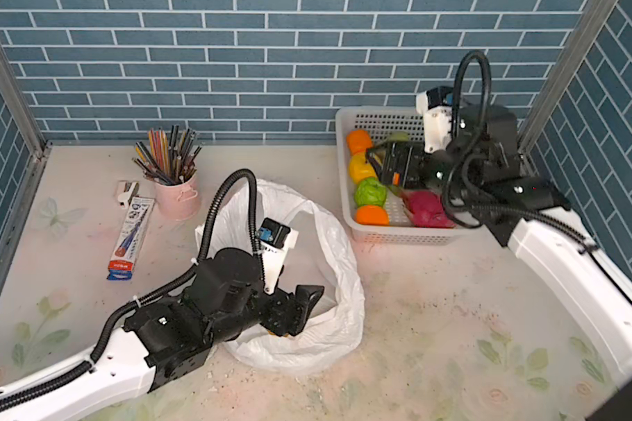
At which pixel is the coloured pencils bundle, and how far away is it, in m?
(159, 154), 1.030 m
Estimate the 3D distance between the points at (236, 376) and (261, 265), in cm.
33.6
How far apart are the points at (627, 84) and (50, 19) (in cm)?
110.0
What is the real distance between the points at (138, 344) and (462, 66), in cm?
51.2
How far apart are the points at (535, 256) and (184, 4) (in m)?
0.763
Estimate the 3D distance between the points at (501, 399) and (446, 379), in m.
0.091
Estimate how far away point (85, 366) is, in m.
0.498
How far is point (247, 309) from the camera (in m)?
0.641
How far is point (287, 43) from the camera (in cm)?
105.9
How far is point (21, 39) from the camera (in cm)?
105.4
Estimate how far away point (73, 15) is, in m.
1.006
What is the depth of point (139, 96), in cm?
116.9
